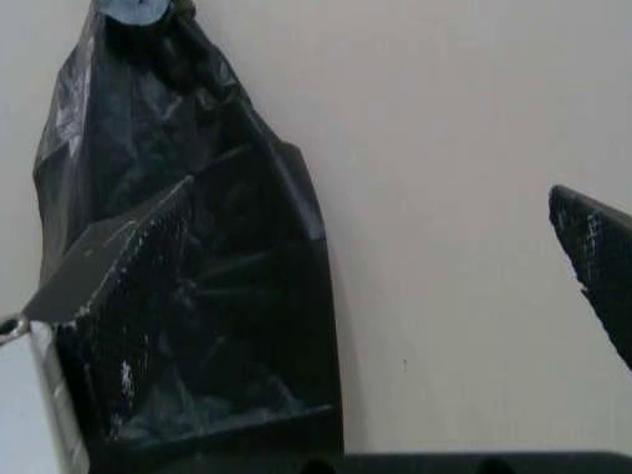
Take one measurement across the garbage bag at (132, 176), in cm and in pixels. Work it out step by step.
True size: about 28.0 cm
Endpoints: (36, 187), (302, 157)
Size in pixels = sqrt((302 - 36)^2 + (187 - 157)^2) = 268 px
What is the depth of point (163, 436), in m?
0.37
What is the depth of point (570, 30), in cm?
35.5
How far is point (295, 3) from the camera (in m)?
0.40
